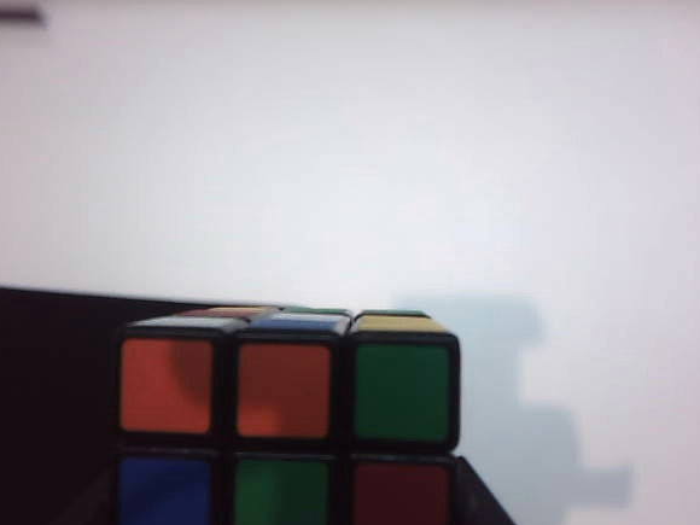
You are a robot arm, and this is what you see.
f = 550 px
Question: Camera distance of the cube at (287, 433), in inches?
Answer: 3.4

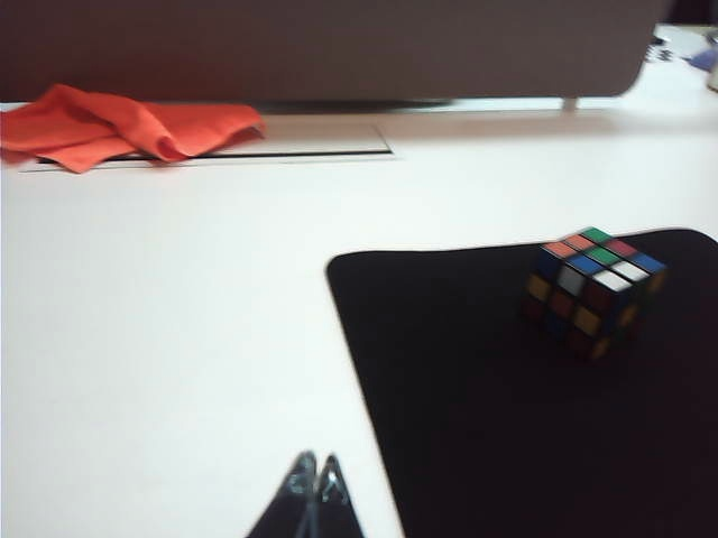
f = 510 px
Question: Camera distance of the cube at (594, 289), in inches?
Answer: 12.1

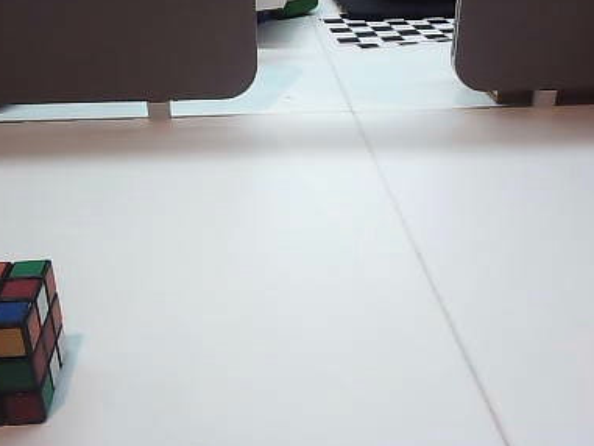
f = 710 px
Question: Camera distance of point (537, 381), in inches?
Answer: 14.4

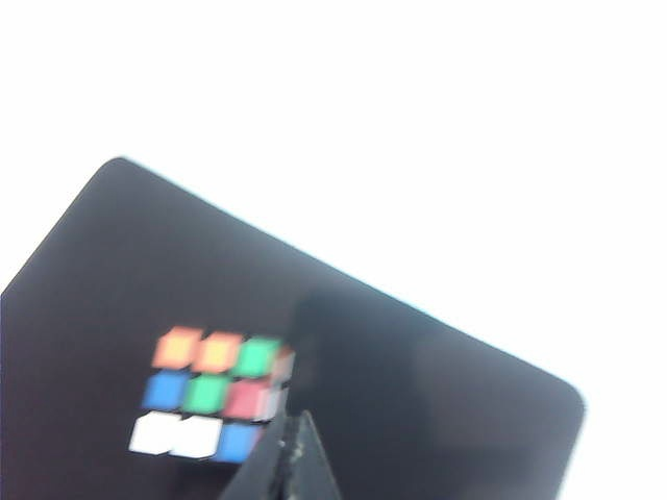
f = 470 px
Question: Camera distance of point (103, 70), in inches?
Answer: 14.0

